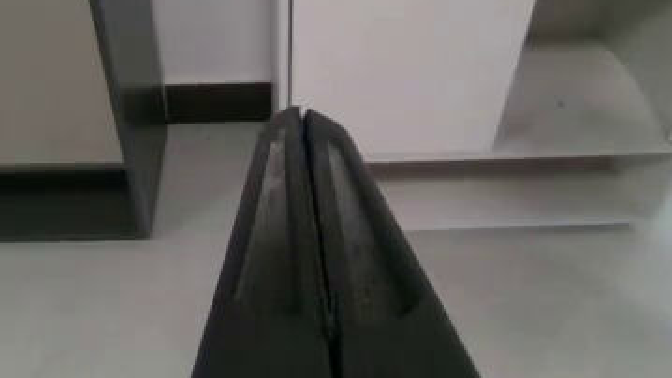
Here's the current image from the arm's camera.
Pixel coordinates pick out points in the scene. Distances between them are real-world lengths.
> Give an estimate of the distance between pixel x=613, y=25 and pixel x=656, y=6. Reply in plain English.
The 3D distance between pixel x=613, y=25 and pixel x=656, y=6 comes to 3.3 inches.
> how far away is pixel x=186, y=60 from pixel x=525, y=334
Reply in plain English.
From pixel x=525, y=334 to pixel x=186, y=60 it is 21.1 inches.
> depth from camera for pixel x=176, y=330
Reply in plain English.
The distance between the lens and pixel x=176, y=330 is 25.4 inches.
> Tell me whether pixel x=186, y=60 is closer to the camera than pixel x=525, y=334. (Y/N)
N.
> distance camera pixel x=596, y=203
Reply in plain English.
In camera coordinates, pixel x=596, y=203 has a depth of 31.0 inches.
> Measure pixel x=599, y=72 to pixel x=596, y=203, straight line. Reply in plain English.
distance from pixel x=599, y=72 to pixel x=596, y=203 is roughly 6.2 inches
